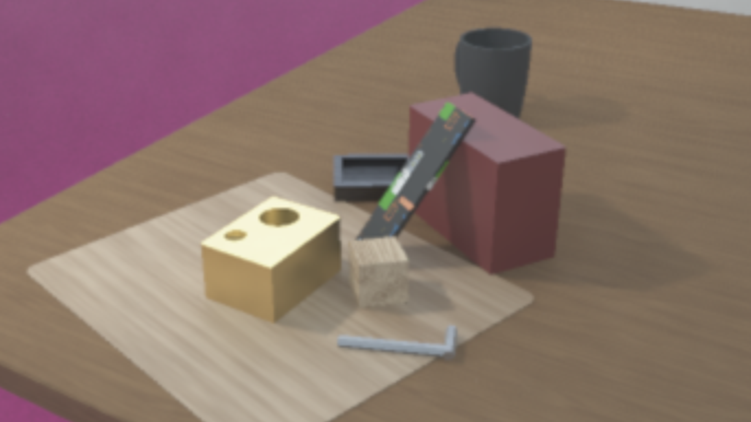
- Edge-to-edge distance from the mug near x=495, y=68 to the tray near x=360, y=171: 5 inches
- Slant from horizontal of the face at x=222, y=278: 90 deg
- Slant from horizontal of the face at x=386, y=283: 90 deg
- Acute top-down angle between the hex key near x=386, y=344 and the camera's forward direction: 82 deg
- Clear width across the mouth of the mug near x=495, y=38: 3 inches
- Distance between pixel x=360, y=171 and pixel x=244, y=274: 10 inches
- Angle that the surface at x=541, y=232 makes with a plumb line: 0 deg
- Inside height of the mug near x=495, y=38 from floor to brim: 4 inches
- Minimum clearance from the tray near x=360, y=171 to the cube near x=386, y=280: 5 inches
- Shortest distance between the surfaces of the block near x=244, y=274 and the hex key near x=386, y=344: 2 inches
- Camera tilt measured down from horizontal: 28 deg
